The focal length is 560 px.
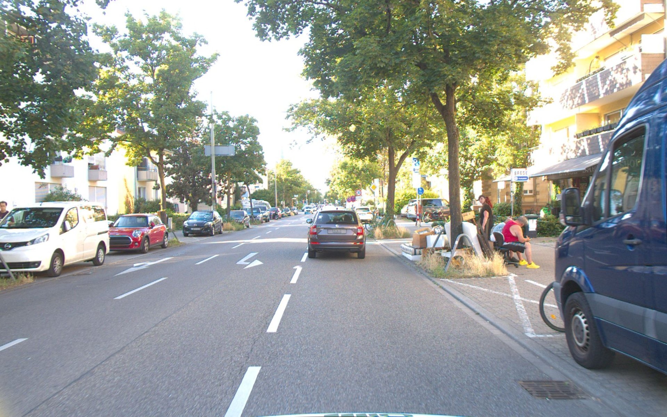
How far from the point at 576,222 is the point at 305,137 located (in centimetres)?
2685

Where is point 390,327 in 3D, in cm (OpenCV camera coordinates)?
(66, 151, 727)

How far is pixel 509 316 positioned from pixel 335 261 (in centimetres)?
835

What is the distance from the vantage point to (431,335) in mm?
6783

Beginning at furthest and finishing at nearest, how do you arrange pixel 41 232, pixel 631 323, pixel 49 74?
pixel 41 232 → pixel 49 74 → pixel 631 323

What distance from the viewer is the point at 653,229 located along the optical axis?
13.6ft

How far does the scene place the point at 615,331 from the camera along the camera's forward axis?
189 inches

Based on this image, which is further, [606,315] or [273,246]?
[273,246]

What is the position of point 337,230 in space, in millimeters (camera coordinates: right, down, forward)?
(-55, 690, 15699)

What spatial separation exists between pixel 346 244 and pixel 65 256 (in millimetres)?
7347

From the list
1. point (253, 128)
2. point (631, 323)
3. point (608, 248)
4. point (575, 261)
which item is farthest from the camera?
point (253, 128)

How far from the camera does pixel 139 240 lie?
67.9 feet

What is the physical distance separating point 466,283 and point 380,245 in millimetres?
11009

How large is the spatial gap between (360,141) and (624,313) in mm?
23784

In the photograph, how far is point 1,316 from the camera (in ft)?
29.2

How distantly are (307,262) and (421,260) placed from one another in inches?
124

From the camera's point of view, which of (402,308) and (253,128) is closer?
(402,308)

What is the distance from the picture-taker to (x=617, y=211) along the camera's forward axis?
5.07 metres

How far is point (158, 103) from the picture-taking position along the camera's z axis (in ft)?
83.0

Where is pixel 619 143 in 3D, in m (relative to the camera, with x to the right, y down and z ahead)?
(2.39, -0.50, 4.78)

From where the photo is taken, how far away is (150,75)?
2603 centimetres

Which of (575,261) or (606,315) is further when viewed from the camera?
(575,261)

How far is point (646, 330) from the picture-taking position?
435cm
